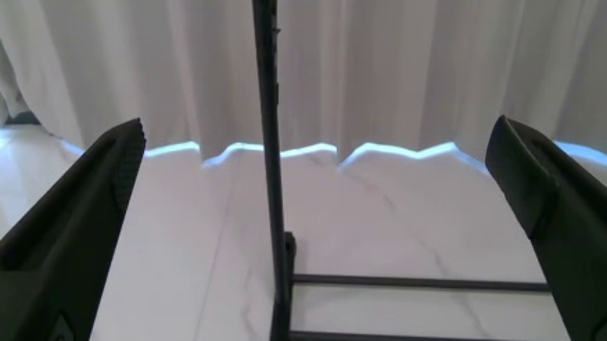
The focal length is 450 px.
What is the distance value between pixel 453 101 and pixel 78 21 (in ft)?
3.619

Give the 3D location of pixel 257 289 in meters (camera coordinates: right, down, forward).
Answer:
(-0.103, 0.261, 1.002)

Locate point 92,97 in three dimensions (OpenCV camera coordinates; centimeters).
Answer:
(-65.3, -22.4, 134.4)

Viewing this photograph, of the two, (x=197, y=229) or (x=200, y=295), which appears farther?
(x=197, y=229)

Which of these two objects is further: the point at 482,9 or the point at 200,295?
the point at 482,9

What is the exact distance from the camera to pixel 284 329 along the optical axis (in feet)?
2.903

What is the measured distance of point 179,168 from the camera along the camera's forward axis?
1.357 m

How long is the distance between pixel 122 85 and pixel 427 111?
0.916 metres

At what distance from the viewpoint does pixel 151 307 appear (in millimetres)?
961

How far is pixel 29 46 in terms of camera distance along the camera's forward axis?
1.276 metres

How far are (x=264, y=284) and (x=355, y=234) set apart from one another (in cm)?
26.9

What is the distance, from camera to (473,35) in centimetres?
120.5

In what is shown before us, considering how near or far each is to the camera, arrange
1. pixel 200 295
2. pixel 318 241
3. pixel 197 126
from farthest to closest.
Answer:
pixel 197 126 > pixel 318 241 > pixel 200 295

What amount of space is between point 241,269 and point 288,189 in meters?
0.306

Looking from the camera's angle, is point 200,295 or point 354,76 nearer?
point 200,295

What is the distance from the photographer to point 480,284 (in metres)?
1.007

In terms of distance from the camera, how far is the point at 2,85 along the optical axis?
4.578 feet

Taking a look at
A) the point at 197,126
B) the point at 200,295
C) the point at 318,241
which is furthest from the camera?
the point at 197,126

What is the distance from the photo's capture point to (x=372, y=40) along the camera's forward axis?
1218 millimetres

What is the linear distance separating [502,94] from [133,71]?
1.043 metres

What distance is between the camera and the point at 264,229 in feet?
3.765

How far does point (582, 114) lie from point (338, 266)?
2.847 ft

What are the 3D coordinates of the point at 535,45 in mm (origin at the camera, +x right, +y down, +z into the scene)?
(608, -330, 1187)
